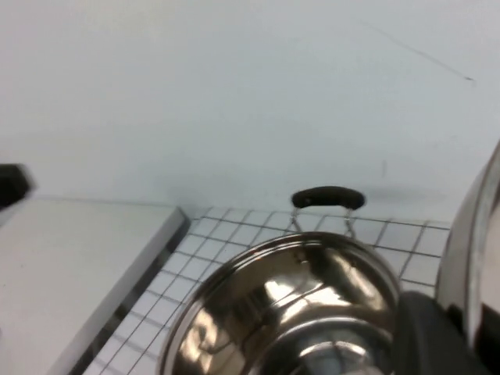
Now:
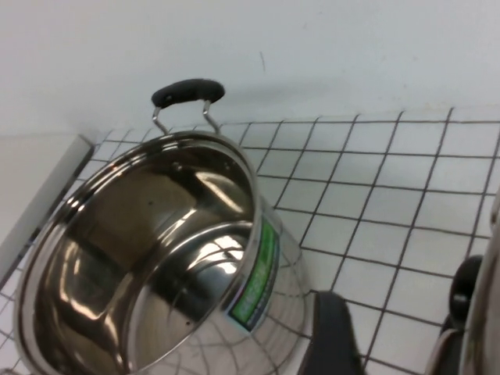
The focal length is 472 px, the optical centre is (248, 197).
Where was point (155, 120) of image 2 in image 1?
[293, 219]
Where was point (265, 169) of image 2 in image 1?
hidden
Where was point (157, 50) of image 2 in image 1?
[280, 148]
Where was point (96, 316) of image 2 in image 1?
out of view
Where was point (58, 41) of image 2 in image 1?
[189, 130]
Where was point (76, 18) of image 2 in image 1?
[212, 114]
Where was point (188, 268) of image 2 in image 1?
[299, 356]
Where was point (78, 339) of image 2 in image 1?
out of view
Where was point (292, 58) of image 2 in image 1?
[412, 170]
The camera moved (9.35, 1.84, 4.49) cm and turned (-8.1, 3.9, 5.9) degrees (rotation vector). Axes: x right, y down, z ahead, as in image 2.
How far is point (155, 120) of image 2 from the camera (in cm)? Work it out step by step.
Same point in image 1: (293, 219)
Lens distortion: small
With the camera's turn undone = (293, 219) rotated by (8.1, -3.9, -5.9) degrees = (259, 149)
Disparity in x = 259 − 155 = 104 px
Pixels from centre = 259 − 248 = 11 px
Depth = (focal length × move right − pixels from centre × move ahead) / disparity = (472 × 9.35 − 11 × 4.49) / 104 = (4413.2 − 49.39) / 104 = 4363.81 / 104 = 42.0 cm
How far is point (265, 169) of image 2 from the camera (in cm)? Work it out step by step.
Same point in image 1: hidden, so can't triangulate
Depth ≈ 53.6 cm
